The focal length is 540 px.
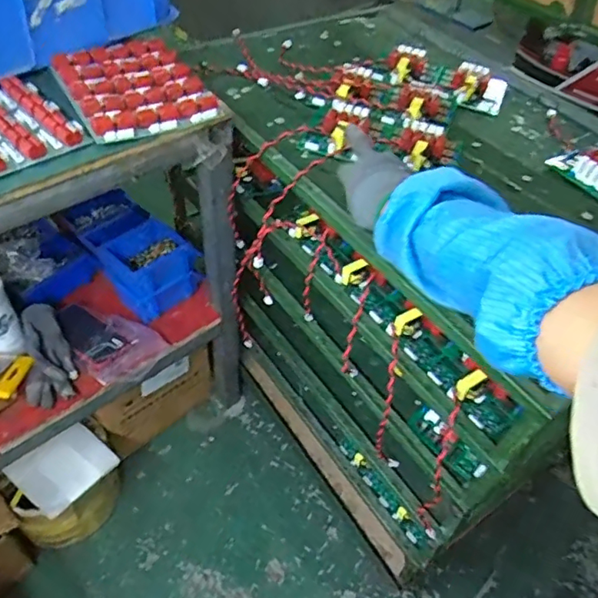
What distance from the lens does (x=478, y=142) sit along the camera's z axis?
2.667 feet

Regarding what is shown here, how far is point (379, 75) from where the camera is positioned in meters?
0.899

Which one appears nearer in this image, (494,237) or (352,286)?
(494,237)

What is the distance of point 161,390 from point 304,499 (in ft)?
1.216

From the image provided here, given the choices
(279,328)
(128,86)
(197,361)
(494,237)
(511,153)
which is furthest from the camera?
(197,361)

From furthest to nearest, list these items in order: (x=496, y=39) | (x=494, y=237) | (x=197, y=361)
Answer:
(x=496, y=39) > (x=197, y=361) > (x=494, y=237)

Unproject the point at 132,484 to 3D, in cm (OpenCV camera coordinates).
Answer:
(-34.2, 38.1, 110.0)

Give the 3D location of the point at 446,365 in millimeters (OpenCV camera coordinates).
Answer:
(191, 86, 692)

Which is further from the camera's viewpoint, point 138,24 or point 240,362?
point 240,362

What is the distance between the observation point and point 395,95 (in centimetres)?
86.6

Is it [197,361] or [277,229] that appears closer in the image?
[277,229]

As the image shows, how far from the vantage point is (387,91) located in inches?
33.99

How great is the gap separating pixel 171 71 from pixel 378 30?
596mm

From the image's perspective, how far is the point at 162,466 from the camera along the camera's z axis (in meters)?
1.137

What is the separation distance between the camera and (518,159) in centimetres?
78.3

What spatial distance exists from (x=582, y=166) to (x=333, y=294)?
0.398 meters

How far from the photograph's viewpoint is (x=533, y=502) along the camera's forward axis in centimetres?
108.9

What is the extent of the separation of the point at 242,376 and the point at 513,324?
88.7 centimetres

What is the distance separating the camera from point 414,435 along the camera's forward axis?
0.726 metres

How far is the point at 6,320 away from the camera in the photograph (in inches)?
32.75

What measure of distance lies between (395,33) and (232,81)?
42.0cm

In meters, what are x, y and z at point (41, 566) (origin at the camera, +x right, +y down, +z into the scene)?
(-0.485, 0.503, 1.007)

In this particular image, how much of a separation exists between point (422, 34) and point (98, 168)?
30.14 inches
